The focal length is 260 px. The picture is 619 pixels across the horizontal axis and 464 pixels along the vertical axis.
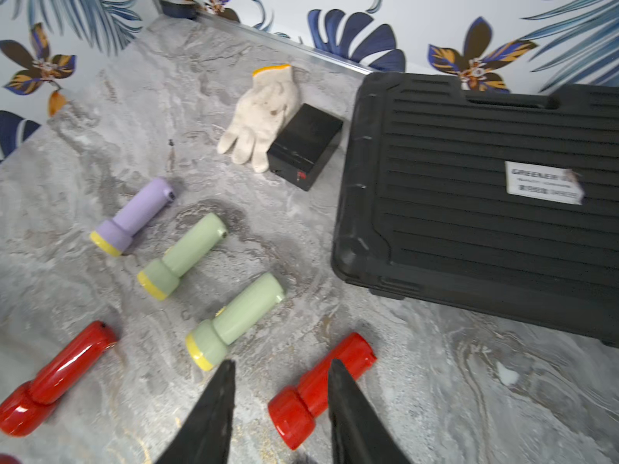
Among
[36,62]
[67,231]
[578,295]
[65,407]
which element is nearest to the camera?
[578,295]

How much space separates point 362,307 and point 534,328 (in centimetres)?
18.8

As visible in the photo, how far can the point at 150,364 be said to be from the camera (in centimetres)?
30.0

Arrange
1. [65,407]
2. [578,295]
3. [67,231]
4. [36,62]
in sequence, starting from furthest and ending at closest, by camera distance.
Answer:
[36,62] → [67,231] → [65,407] → [578,295]

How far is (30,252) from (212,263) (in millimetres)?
292

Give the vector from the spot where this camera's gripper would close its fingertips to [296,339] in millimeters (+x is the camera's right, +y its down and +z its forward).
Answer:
(-8, 72, 220)

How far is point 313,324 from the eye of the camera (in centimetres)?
32.1

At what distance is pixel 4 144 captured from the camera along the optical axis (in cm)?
44.8

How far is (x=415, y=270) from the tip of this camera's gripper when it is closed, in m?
0.207

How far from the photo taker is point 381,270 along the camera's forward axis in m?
0.271

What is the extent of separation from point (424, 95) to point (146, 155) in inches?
17.10

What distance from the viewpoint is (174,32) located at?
53.6 cm

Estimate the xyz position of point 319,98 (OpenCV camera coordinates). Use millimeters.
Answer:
(14, -217, 453)

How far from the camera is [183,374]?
29.8 centimetres

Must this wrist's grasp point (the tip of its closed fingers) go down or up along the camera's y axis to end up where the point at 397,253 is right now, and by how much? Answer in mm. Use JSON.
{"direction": "up", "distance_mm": 29}

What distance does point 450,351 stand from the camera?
0.313 metres

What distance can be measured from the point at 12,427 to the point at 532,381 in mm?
559

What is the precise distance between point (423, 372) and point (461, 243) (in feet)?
0.459

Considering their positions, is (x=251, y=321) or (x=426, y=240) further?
(x=251, y=321)

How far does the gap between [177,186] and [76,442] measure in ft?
1.049

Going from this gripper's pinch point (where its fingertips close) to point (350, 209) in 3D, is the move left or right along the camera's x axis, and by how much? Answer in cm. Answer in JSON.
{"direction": "right", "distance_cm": 5.3}

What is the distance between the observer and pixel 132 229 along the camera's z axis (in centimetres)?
34.3

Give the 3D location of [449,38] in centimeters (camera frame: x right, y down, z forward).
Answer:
(20.9, -27.3, 41.4)

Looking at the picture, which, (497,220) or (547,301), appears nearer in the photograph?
(547,301)

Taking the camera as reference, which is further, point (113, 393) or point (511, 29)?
point (511, 29)

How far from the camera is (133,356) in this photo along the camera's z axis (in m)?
0.303

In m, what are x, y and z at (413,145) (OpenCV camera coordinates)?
(0.120, -0.095, 0.320)
